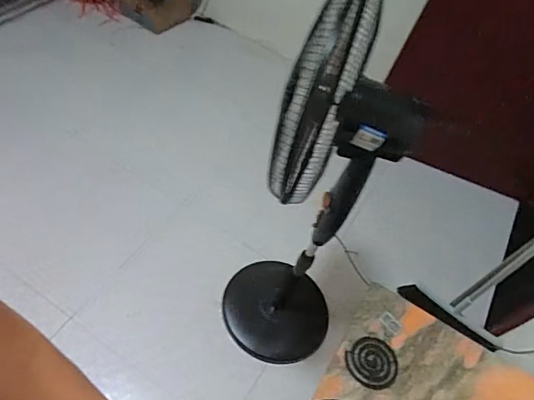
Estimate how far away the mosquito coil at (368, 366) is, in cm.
91.7
